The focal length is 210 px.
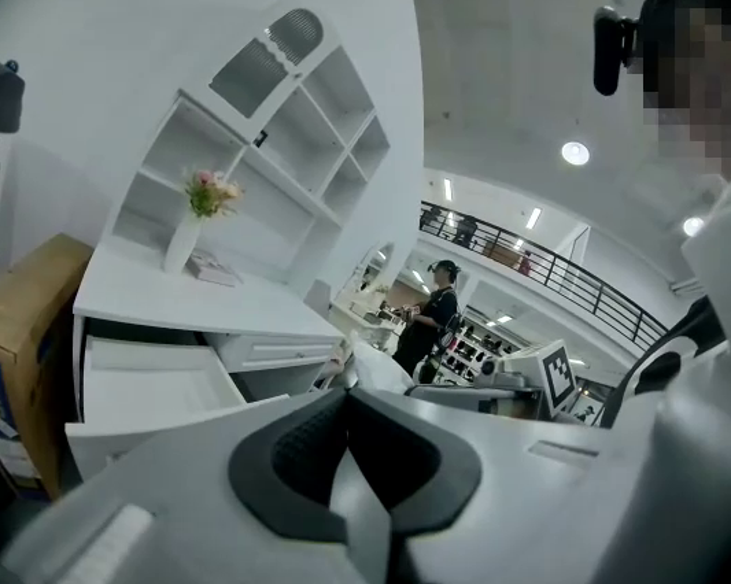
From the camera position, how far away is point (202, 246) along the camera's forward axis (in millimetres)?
828

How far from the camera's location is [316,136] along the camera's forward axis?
94.9cm

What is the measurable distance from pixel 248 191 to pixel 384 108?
4.162 feet

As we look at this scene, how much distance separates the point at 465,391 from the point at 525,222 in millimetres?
6709

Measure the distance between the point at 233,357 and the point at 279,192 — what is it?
3.069 ft

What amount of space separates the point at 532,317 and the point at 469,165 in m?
4.397

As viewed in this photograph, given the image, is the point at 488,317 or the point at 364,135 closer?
the point at 364,135

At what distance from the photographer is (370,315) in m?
1.983

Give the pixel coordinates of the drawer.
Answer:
(147, 380)

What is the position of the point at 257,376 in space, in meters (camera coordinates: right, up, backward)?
(-0.756, -0.601, -1.285)

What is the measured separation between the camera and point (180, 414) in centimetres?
34.6

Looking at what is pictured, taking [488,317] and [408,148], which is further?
[488,317]

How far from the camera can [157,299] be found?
0.369 meters

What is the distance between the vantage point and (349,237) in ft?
5.735

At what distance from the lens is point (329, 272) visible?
1.758 meters

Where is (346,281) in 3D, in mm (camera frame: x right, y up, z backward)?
(-190, 103, -2044)

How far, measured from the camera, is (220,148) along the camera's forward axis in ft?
2.167

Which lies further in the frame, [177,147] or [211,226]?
[211,226]
